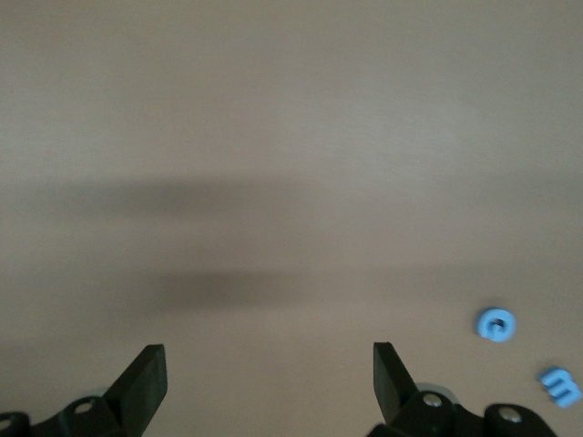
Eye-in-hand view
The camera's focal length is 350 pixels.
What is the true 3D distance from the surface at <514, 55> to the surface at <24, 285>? 46.4 cm
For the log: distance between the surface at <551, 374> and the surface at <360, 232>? 23.2 cm
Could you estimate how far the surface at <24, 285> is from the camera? 30.9 cm
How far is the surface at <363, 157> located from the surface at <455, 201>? 9.1 cm
